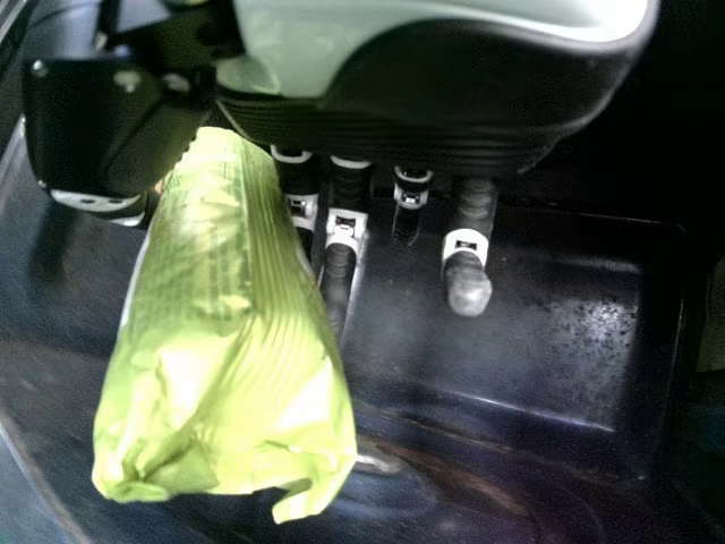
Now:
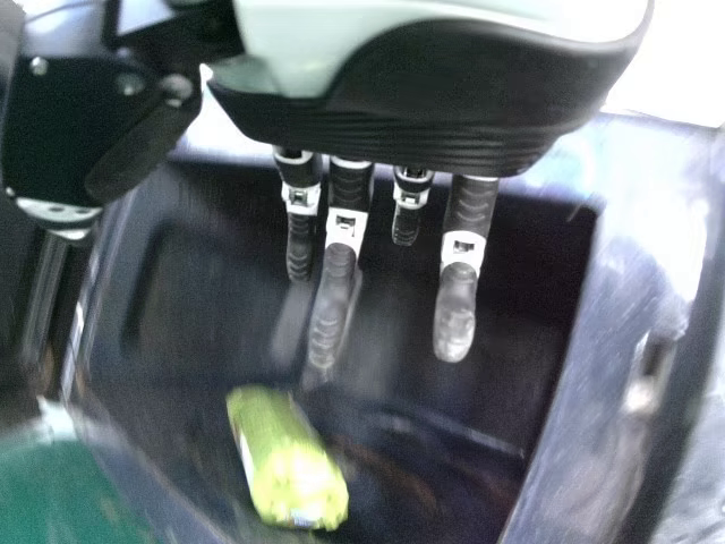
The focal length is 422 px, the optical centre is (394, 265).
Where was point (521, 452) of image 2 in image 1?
[600, 432]
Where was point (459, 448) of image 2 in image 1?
[514, 437]
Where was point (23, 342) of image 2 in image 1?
out of view
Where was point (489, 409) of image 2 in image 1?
[550, 379]
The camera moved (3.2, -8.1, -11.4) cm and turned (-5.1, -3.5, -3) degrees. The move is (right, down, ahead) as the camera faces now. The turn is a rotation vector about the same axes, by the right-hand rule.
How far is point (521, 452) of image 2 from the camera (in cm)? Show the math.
In image 1: (600, 432)
Lens distortion: too large to triangulate
Depth by eye ≈ 38.0 cm
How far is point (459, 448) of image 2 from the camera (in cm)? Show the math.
In image 1: (514, 437)
Lens distortion: too large to triangulate
Depth by eye ≈ 39.9 cm
